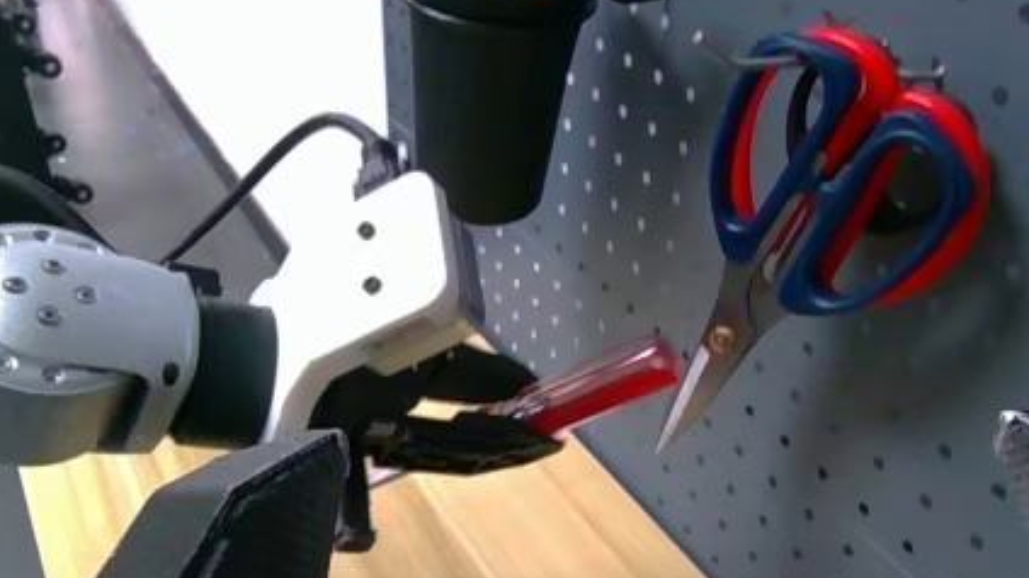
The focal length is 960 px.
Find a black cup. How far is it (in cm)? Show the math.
Location: (491, 44)
Endpoints: (413, 74), (568, 60)
Span in pixels = sqrt((568 - 413)**2 + (74 - 60)**2) = 156 px
Physical span ~ 6.5 cm
Distance from the camera = focal length * physical span / span in pixels = 960 * 6.5 / 156 = 40.0 cm
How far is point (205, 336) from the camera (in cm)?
28.4
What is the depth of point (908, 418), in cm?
34.5
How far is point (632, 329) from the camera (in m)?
0.495
